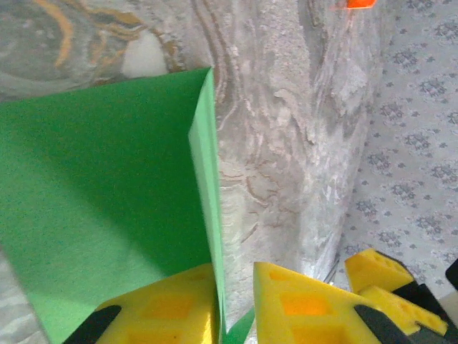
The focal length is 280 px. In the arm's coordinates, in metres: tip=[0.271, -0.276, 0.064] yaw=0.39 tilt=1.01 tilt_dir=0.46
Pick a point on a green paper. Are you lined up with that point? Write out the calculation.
Green paper: pixel (104, 218)
Where the gripper would land if it went straight down: (137, 233)
Gap right in the image ≈ -0.013 m
Gap up in the image ≈ 0.014 m
Image right, in the arm's axes = (cos(yaw), sin(yaw)) = (cos(0.39), sin(0.39)) = (0.925, 0.380)
Image up, in the arm's axes = (-sin(yaw), cos(yaw)) = (-0.380, 0.925)
Move = gap right × image right + gap up × image up = -0.013 × (0.925, 0.380) + 0.014 × (-0.380, 0.925) = (-0.017, 0.008) m
New position = tip + move = (0.271, -0.276) + (-0.017, 0.008) = (0.254, -0.268) m
Length of the move = √((-0.017)² + 0.008²) = 0.019 m
Lined up (within 0.02 m)? 0.019 < 0.02, so yes
